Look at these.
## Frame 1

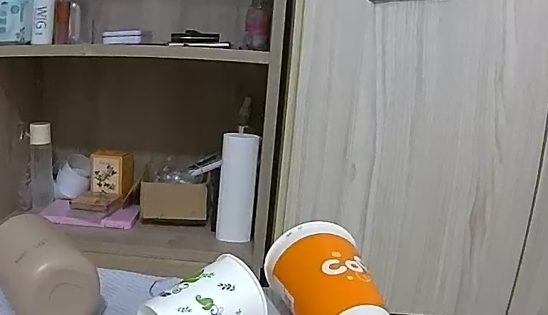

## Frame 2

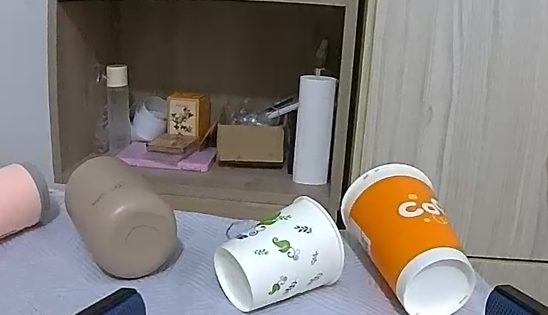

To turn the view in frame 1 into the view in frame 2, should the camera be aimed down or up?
Down.

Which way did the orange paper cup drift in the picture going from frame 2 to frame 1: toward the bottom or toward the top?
Toward the bottom.

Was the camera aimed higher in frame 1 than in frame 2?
Yes.

